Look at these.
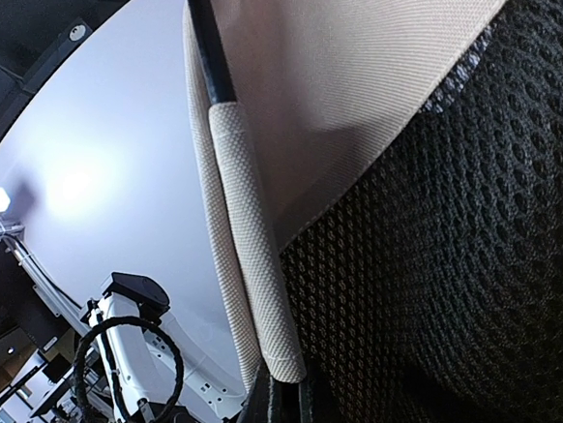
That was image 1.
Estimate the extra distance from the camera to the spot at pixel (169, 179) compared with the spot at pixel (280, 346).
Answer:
585 mm.
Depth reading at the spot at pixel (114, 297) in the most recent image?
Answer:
397 mm.
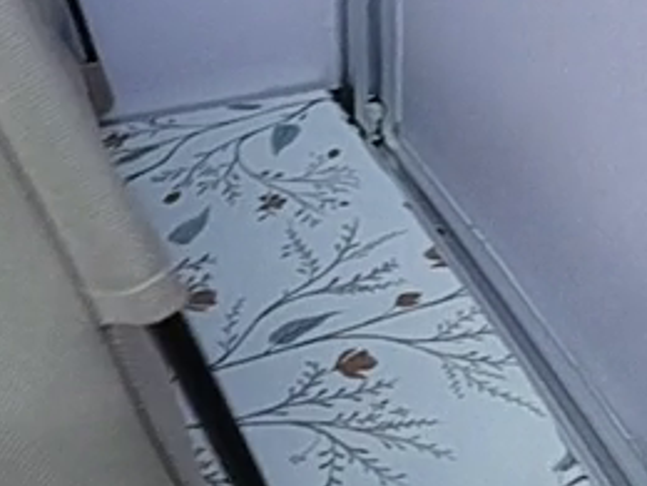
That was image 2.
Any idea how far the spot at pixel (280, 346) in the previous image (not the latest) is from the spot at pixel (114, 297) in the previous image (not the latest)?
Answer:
396 mm.
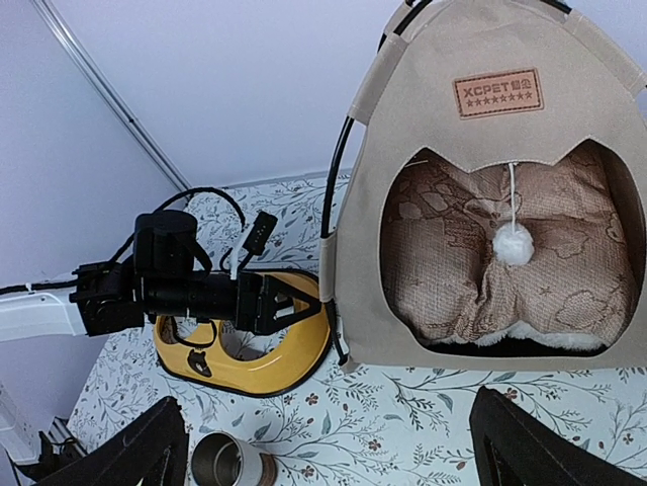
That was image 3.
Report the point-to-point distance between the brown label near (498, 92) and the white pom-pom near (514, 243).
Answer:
138 mm.
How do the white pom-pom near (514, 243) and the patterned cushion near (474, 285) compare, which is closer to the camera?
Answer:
The white pom-pom.
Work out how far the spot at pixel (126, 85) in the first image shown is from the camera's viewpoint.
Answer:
637 mm.
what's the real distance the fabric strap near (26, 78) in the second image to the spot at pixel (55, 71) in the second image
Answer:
5 mm.
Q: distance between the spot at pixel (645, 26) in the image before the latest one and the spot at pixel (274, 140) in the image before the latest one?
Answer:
220 mm.
